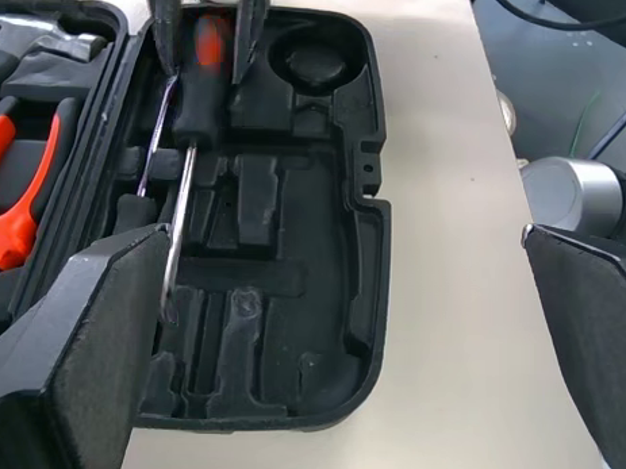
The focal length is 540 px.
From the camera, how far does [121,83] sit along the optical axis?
288 millimetres

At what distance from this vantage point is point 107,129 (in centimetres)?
27.1

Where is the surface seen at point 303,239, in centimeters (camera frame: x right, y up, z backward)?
(-0.5, -0.3, -26.5)

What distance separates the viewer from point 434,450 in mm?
224

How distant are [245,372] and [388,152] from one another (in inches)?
6.07

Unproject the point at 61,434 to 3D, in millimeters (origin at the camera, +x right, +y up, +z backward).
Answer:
(-29, -23, -62)

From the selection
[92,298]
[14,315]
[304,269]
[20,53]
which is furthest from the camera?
[20,53]

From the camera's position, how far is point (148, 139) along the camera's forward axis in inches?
11.31

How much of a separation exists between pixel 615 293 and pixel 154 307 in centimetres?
7.4

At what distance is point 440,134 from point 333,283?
12.2 centimetres

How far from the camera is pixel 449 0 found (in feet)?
1.25

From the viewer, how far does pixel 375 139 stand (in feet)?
0.89

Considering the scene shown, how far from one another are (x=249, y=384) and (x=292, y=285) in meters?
0.06

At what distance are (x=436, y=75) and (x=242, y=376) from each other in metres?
0.23

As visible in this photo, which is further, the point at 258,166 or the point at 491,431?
the point at 258,166

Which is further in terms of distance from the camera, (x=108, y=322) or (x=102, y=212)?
(x=102, y=212)

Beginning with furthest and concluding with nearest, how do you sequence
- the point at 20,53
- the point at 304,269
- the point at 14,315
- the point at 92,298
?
1. the point at 20,53
2. the point at 304,269
3. the point at 14,315
4. the point at 92,298

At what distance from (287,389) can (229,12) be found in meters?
0.23

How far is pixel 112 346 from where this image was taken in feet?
0.24

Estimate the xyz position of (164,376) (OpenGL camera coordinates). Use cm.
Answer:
(-6.0, -5.7, -21.5)

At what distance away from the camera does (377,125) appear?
27.8 centimetres

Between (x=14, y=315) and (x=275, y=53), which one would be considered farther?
(x=275, y=53)

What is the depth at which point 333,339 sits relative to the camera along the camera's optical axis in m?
0.24
